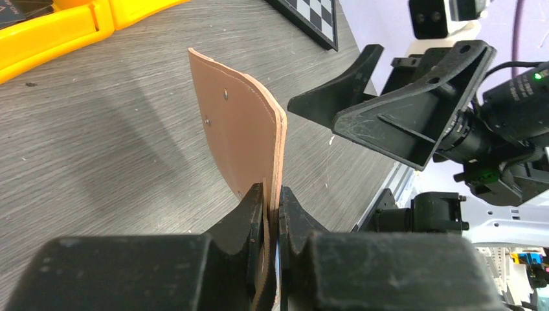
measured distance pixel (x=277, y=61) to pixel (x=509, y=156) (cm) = 32
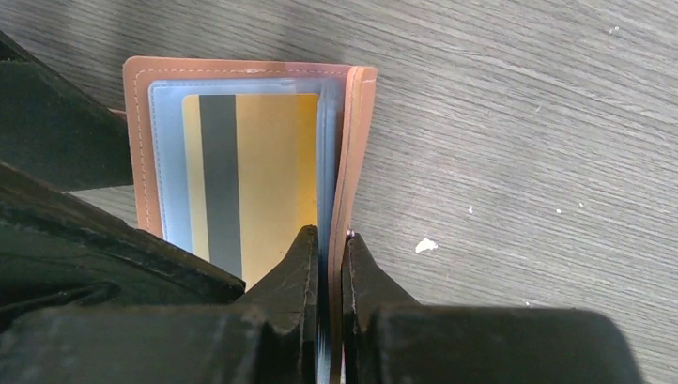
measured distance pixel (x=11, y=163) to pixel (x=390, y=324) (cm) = 16
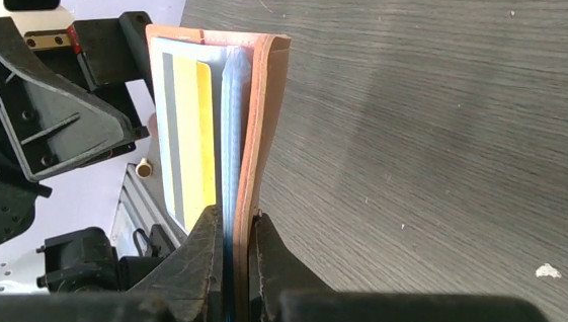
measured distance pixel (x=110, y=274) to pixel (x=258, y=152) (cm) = 41
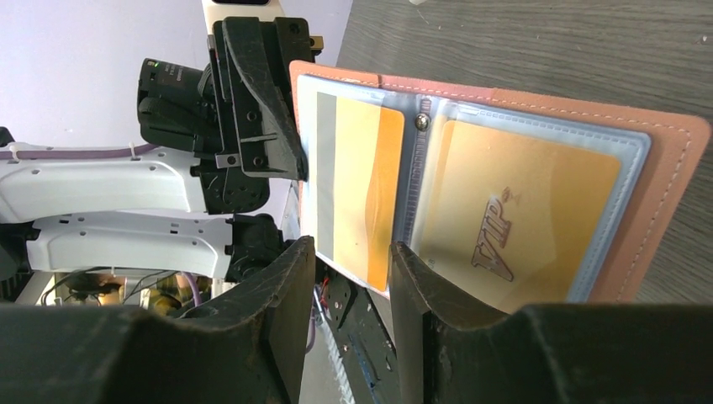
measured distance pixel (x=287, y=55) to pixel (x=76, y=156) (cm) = 24
